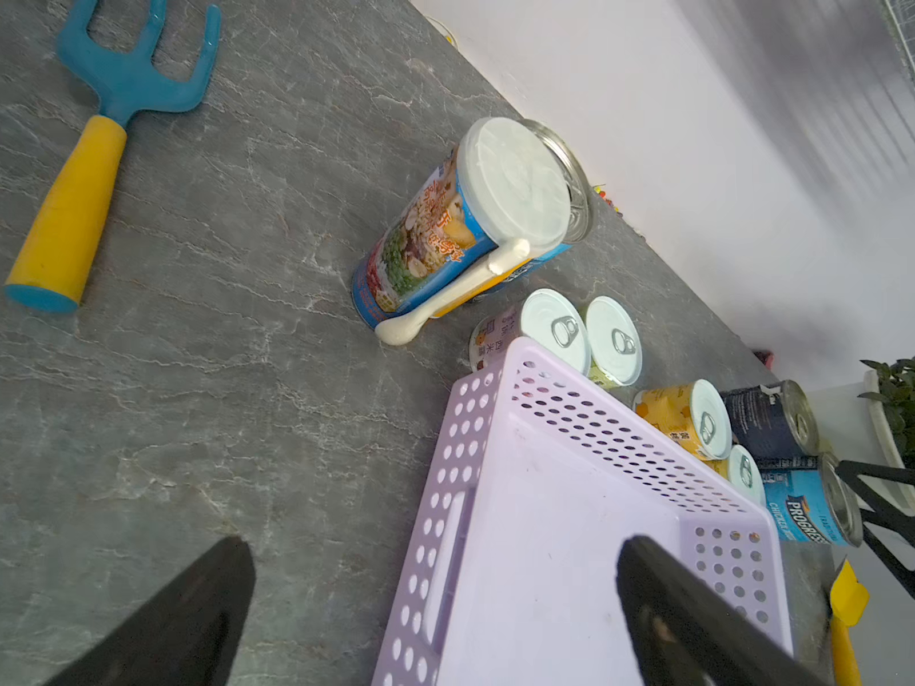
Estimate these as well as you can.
| the yellow handle @ (82, 178) left-right offset | left 17.5 centimeters |
| the yellow handle @ (82, 178) distance from viewpoint | 19.5 centimeters |
